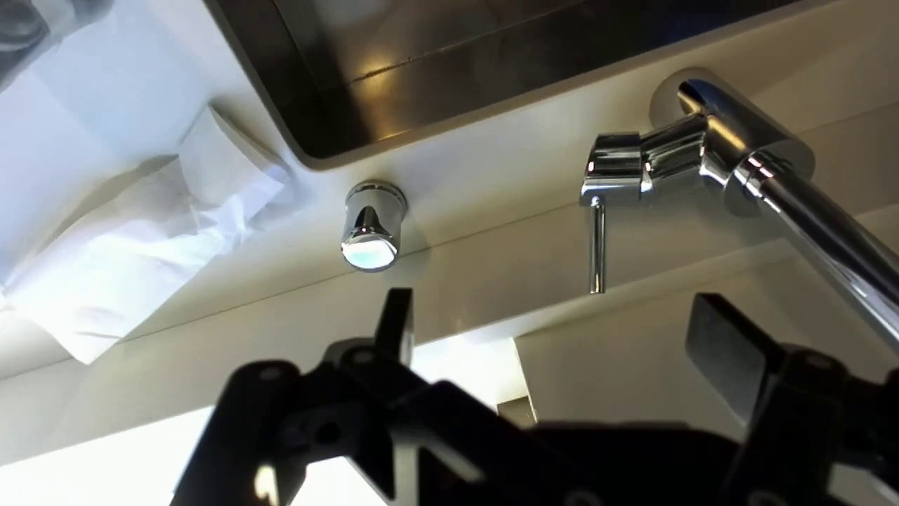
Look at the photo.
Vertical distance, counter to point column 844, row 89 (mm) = 0
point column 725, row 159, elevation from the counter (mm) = 90
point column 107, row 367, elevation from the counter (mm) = 23
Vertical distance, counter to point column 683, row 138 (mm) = 67
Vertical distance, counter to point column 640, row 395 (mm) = 170
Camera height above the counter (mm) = 339
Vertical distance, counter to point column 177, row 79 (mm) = 0
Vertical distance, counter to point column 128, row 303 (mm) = 40
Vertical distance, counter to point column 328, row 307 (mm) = 35
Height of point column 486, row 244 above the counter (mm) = 18
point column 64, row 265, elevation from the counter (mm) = 34
